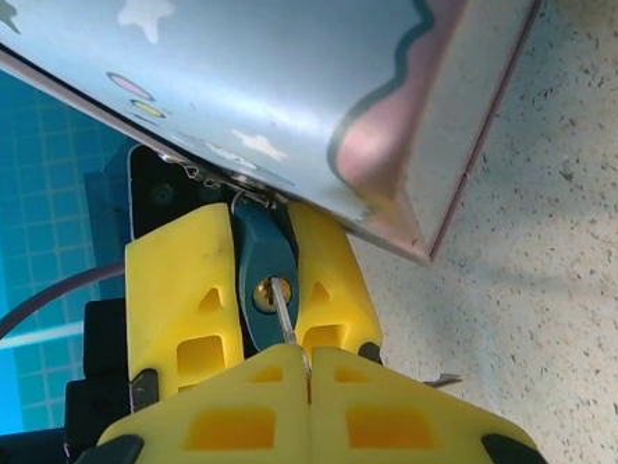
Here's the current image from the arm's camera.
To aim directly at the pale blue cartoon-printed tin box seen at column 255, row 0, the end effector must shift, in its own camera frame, up.
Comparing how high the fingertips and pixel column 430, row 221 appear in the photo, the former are lower.
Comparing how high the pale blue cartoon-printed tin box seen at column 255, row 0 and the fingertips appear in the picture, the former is higher.
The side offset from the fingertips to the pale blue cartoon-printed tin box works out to 0.5 cm left.
